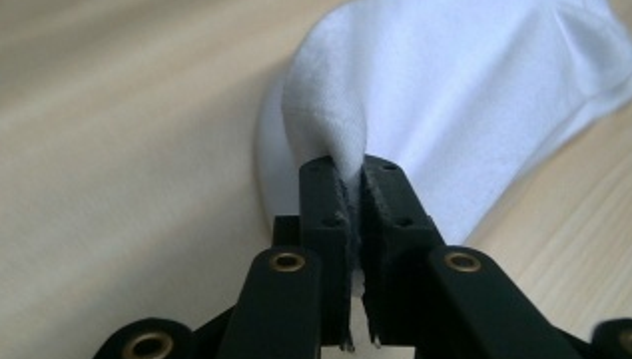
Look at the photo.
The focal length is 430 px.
(1) Can you measure the surface at (304, 296) to the surface at (4, 182)? A rough figure will do.
Solution: 11 centimetres or so.
(2) Which of these two is further from the camera: the surface at (423, 236), the surface at (80, 358)?
Solution: My answer is the surface at (80, 358).
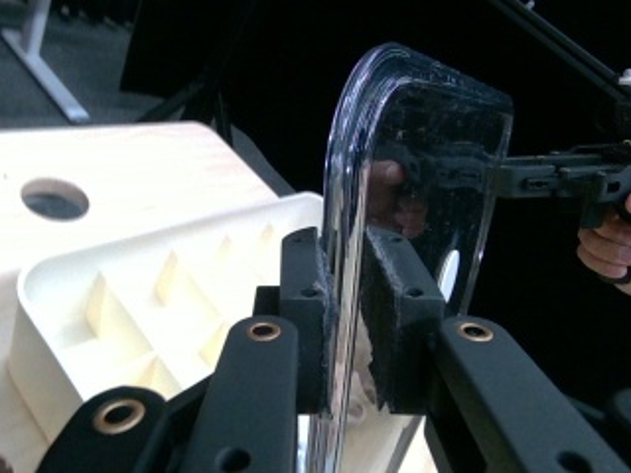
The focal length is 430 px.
(3) Can you measure the surface at (156, 377) to the surface at (326, 334)? A rough figure will do.
Solution: 20 centimetres or so.
(4) Which of these two is further from the camera: the surface at (604, 127), the surface at (326, 334)?
Solution: My answer is the surface at (604, 127).
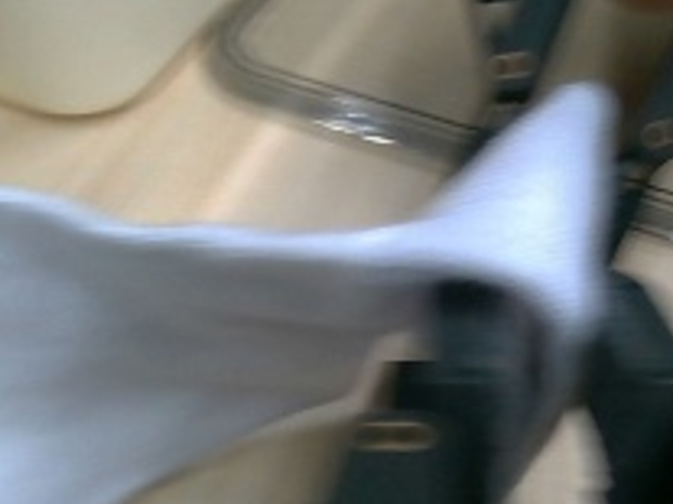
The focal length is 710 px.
(5) Can you measure the surface at (24, 330) to the surface at (651, 398)? A rough figure will do.
Solution: 10 centimetres or so.
(6) Which of these two is further from the camera: the surface at (271, 378), the surface at (573, 40)?
Solution: My answer is the surface at (573, 40).
